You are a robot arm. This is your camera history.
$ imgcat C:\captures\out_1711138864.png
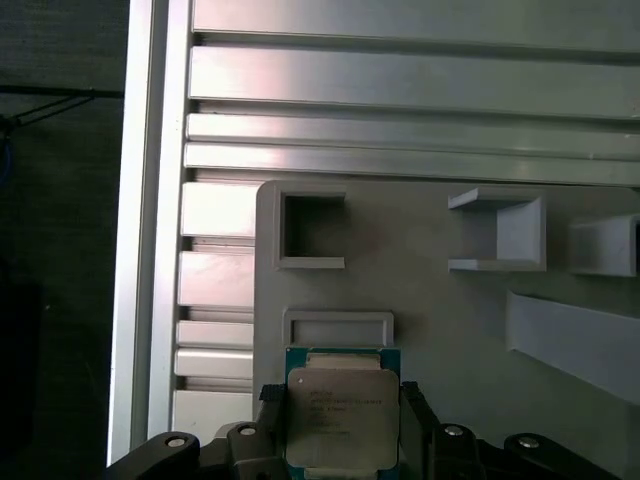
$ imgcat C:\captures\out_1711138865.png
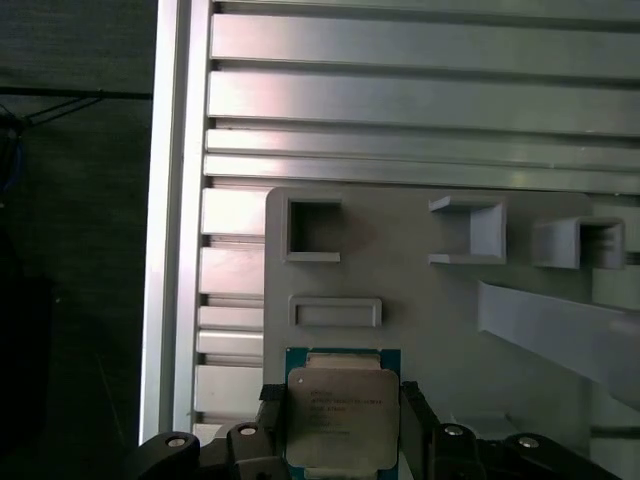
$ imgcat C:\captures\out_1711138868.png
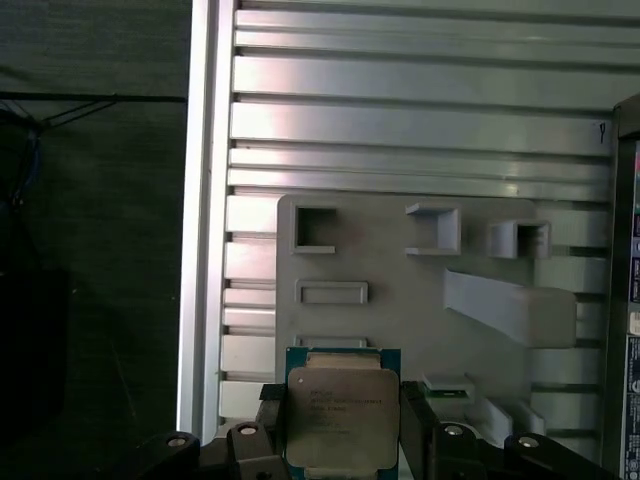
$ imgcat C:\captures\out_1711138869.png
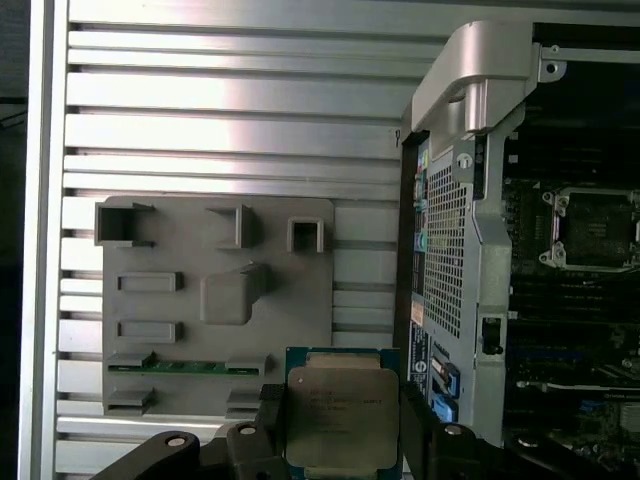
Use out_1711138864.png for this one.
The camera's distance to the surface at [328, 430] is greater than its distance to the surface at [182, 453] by 0.049 metres.
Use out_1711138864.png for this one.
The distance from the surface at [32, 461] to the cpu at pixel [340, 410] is 1.301 metres.
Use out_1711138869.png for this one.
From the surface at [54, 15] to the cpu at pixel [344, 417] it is 0.458 metres.
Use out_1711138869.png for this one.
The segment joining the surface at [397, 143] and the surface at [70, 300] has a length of 0.351 metres.
